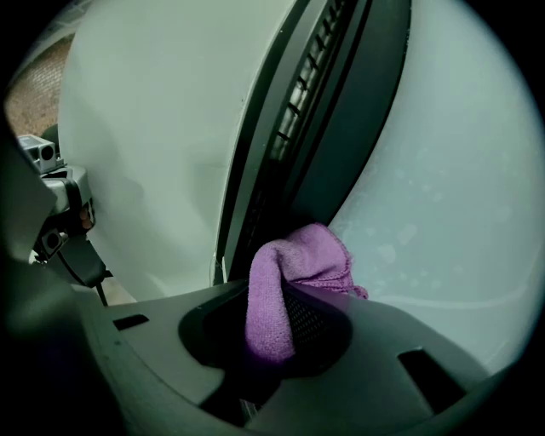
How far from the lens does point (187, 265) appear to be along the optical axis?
211 millimetres

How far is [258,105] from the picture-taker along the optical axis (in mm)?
86

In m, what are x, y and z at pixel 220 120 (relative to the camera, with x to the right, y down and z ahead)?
(-0.056, -0.105, 0.115)

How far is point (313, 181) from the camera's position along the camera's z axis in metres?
0.08

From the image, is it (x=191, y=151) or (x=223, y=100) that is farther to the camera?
(x=191, y=151)

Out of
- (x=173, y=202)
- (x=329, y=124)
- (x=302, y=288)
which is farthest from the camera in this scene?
(x=173, y=202)

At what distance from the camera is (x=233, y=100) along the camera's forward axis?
0.11 metres

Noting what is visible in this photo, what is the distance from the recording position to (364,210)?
0.09 m

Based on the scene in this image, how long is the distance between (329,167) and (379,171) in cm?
4.2

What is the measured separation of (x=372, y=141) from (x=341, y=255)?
0.320 ft

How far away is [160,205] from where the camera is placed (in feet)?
0.48

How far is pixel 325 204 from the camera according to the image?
0.327ft

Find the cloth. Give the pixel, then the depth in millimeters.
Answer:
[294,255], 104 millimeters

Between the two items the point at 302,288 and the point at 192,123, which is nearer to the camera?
the point at 302,288

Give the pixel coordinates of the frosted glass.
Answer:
(442, 171)

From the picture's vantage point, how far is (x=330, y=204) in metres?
0.10

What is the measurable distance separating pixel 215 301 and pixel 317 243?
0.295 feet

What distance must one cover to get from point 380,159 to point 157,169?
22.9 cm

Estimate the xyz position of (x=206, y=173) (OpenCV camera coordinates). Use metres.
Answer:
(-0.081, -0.054, 0.142)
